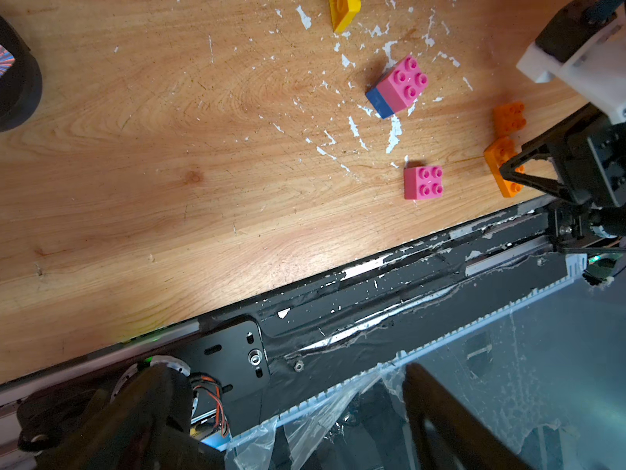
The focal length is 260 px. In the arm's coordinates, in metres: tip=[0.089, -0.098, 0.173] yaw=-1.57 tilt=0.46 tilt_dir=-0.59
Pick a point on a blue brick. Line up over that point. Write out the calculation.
Blue brick: at (375, 98)
Going straight down, the gripper lands at: (238, 269)
Offset right in the image ≈ 0.137 m
Offset up in the image ≈ 0.155 m
Image right, in the arm's axes = (cos(yaw), sin(yaw)) = (cos(-1.57), sin(-1.57)) = (0.001, -1.000)
Image up, in the arm's axes = (-sin(yaw), cos(yaw)) = (1.000, 0.001)
Move = offset right * image right + offset up * image up = 0.137 * (0.001, -1.000) + 0.155 * (1.000, 0.001) = (0.155, -0.137) m
Target = tip + move = (0.089, -0.098) + (0.155, -0.137) = (0.244, -0.235) m
Length of the move = sqrt(0.155^2 + (-0.137)^2) = 0.207 m
Lined up before the move (within 0.02 m)? 0.207 >= 0.02, so no
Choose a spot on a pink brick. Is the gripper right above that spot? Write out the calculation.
Pink brick: at (422, 178)
Going straight down, the gripper lands at: (238, 269)
Offset right in the image ≈ 0.187 m
Offset up in the image ≈ 0.081 m
Image right, in the arm's axes = (cos(yaw), sin(yaw)) = (cos(-1.57), sin(-1.57)) = (0.001, -1.000)
Image up, in the arm's axes = (-sin(yaw), cos(yaw)) = (1.000, 0.001)
Move = offset right * image right + offset up * image up = 0.187 * (0.001, -1.000) + 0.081 * (1.000, 0.001) = (0.081, -0.187) m
Target = tip + move = (0.089, -0.098) + (0.081, -0.187) = (0.170, -0.285) m
Length of the move = sqrt(0.081^2 + (-0.187)^2) = 0.204 m
Lined up (within 0.02 m)? 0.204 >= 0.02, so no
